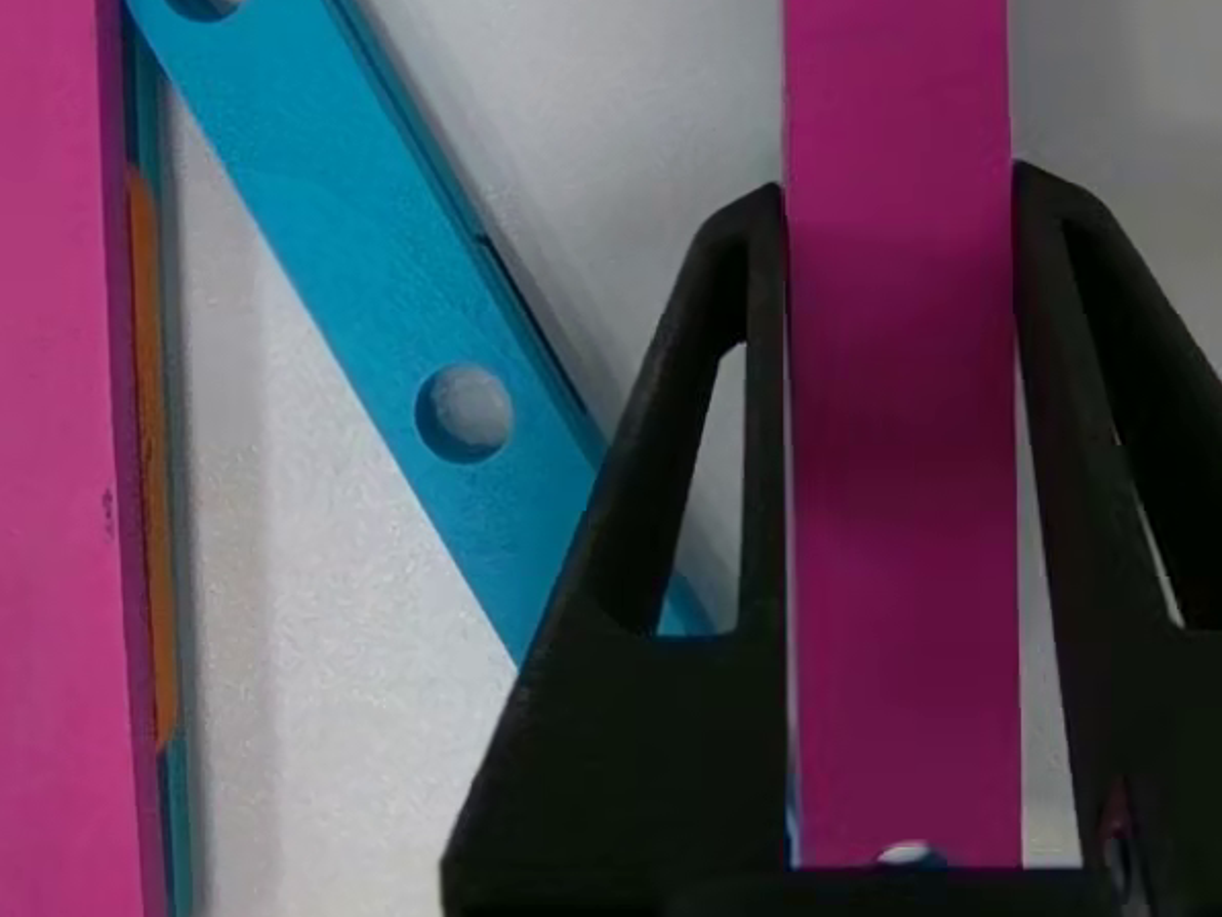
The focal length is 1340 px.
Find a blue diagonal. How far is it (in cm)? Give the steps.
Position in the image: (374, 288)
Edge pixels: (303, 302), (472, 201)
Apparent size = √((472 - 303)² + (302 - 201)²) = 197 px
Real size ≈ 1.9 cm
Distance = focal length · real size / apparent size = 1340 · 1.9 / 197 = 12.9 cm
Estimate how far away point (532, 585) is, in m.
0.134
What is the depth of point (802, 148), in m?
0.119
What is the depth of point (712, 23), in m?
0.135
